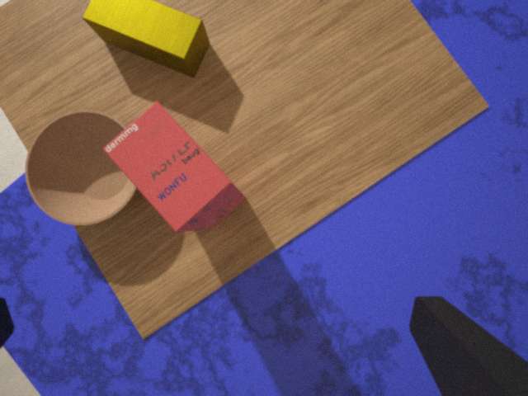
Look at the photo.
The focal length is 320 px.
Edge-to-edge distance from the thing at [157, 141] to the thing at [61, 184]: 12 millimeters
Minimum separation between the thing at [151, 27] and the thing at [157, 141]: 79 millimeters
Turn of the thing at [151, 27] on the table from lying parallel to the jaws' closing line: 23°
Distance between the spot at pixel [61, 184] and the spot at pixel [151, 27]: 190 millimeters
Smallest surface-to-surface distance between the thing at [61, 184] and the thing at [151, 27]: 81 millimeters
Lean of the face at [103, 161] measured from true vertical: 90°
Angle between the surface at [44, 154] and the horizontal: 59°
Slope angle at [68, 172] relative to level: 43°
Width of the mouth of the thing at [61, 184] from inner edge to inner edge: 111 millimeters
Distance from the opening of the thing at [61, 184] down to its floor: 36 millimeters
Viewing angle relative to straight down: 4°
